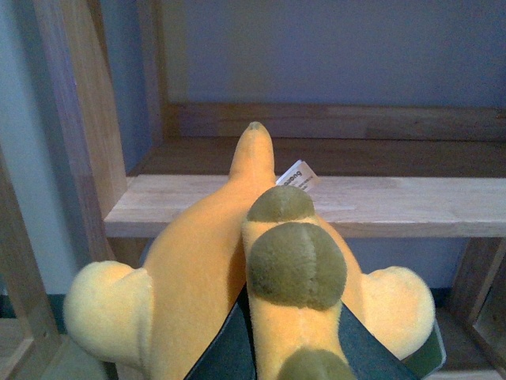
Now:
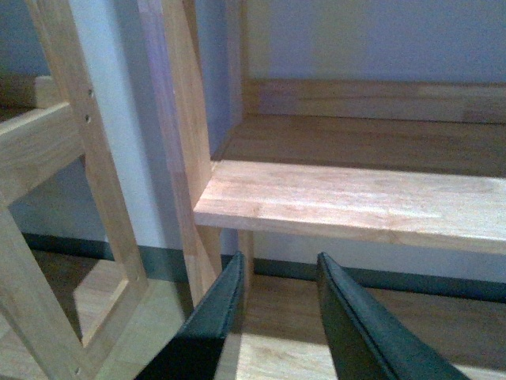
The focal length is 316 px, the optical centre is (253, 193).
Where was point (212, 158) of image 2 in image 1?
[128, 173]
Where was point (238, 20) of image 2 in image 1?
[153, 43]
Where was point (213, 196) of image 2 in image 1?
[128, 206]
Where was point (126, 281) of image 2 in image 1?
[30, 339]
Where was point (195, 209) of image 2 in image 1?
[106, 219]
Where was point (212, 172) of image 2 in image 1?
[128, 185]
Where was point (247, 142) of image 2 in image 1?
[166, 159]
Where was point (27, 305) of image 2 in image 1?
out of view
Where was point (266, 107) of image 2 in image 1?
[186, 129]
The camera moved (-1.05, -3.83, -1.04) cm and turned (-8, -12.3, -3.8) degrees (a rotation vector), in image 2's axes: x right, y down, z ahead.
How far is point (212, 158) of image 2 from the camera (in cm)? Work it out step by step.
In image 1: (128, 173)
Lens distortion: small
With the camera's turn undone = (128, 173) rotated by (8, 12.3, 3.8) degrees = (203, 125)
Parallax in y = 125 − 158 = -33 px
Pixels from centre = 125 − 193 = -68 px
Depth = (focal length × move down − pixels from centre × move ahead) / parallax = (316 × (-3.83) − (-68) × (-1.04)) / (-33) = (-1210.28 − 70.72) / (-33) = -1281 / (-33) = 38.8 cm
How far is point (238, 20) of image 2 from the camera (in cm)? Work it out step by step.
In image 1: (153, 43)
Lens distortion: small
With the camera's turn undone = (153, 43) rotated by (8, 12.3, 3.8) degrees = (231, -12)
Parallax in y = -12 − 20 = -32 px
Pixels from centre = -12 − 193 = -205 px
Depth = (focal length × move down − pixels from centre × move ahead) / parallax = (316 × (-3.83) − (-205) × (-1.04)) / (-32) = (-1210.28 − 213.2) / (-32) = -1423.48 / (-32) = 44.5 cm
